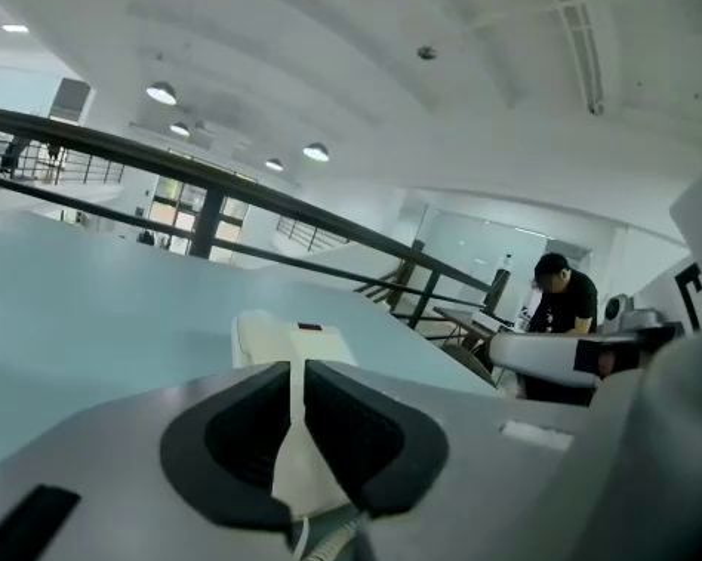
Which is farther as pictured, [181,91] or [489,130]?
[181,91]

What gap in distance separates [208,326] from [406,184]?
13.776 feet

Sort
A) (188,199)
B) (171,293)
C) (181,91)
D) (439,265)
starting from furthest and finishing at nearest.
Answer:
(188,199), (181,91), (439,265), (171,293)

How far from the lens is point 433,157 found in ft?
11.512

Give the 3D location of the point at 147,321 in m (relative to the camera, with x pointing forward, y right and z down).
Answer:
(0.243, -0.288, 0.073)

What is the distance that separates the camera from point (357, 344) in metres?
0.519

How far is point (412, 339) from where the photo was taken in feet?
2.265

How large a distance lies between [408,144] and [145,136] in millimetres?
7221

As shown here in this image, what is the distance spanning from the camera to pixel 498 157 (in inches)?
107.83

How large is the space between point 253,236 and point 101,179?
4.957 meters

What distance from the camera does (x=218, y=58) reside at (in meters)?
2.601

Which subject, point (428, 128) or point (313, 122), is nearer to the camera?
point (428, 128)

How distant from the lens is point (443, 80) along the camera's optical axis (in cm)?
264.9

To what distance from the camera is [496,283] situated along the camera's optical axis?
260.2 centimetres

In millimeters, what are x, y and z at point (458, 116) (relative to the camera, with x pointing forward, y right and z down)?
(3142, 1968, -2677)

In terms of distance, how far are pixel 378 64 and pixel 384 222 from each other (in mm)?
2953

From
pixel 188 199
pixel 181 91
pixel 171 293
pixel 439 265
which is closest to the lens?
pixel 171 293

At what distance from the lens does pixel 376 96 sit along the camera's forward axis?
3.459m

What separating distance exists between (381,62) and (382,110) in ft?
3.929

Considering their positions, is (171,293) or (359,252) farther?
(359,252)

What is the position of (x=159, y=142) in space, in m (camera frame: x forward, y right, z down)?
(4.248, -5.534, -3.995)

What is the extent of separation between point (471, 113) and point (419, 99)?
950mm

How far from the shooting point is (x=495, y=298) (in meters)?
2.619
